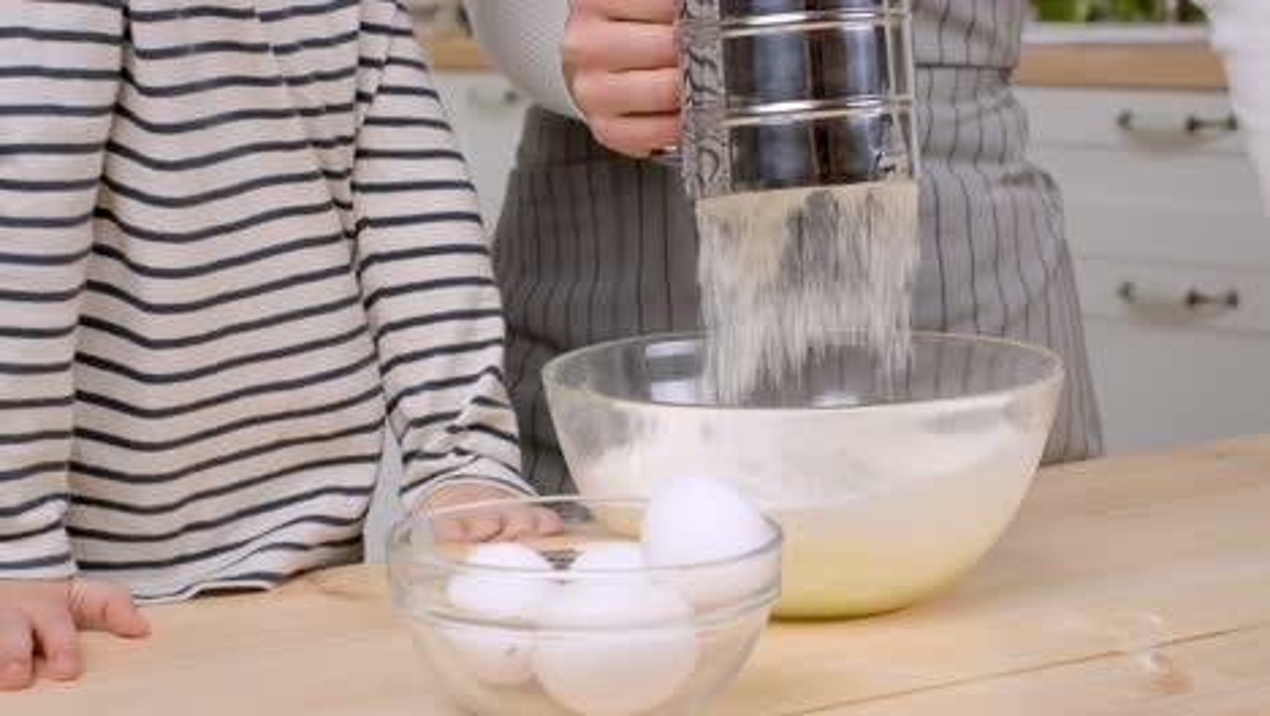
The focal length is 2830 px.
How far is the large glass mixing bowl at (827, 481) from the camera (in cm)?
118.9
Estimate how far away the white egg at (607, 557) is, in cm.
108.1
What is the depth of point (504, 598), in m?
1.03
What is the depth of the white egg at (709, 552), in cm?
107.8
